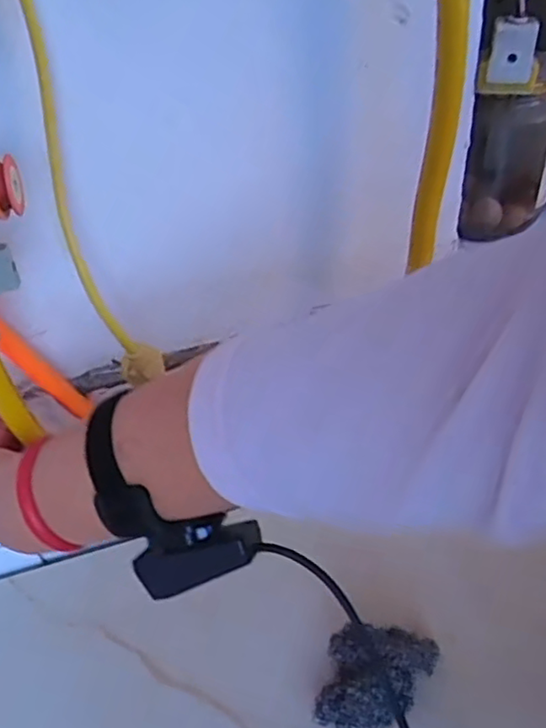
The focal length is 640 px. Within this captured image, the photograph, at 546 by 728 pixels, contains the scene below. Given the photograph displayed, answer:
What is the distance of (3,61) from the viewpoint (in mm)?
351

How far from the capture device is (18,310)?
443 millimetres

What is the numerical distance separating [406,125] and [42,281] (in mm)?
287

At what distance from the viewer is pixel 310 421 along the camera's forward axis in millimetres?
255

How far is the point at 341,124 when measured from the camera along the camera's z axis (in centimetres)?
48.9

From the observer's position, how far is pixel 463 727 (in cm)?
46.6

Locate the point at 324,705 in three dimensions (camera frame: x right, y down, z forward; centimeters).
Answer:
(3.7, 24.9, 46.3)

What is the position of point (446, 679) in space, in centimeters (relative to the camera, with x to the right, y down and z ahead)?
(13.1, 24.0, 48.5)

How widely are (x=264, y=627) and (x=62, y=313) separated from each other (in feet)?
0.999

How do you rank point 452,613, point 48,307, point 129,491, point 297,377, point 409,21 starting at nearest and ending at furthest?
point 297,377 < point 129,491 < point 409,21 < point 48,307 < point 452,613

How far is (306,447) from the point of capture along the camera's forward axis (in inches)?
10.15

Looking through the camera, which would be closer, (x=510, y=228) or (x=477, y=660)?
(x=477, y=660)

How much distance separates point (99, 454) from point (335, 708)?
0.911ft

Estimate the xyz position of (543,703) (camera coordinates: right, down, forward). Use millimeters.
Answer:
(197, 248, 467)

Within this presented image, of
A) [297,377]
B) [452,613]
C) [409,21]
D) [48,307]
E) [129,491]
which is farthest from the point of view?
[452,613]

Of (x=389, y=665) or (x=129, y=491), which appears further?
(x=389, y=665)

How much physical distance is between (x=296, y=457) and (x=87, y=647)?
0.362 m

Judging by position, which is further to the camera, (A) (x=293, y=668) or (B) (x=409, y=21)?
(A) (x=293, y=668)

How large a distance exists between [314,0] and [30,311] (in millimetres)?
282

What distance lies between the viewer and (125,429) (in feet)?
1.022

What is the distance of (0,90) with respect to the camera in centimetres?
36.4

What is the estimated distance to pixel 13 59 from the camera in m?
0.351

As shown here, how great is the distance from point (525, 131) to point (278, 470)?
1.192 feet
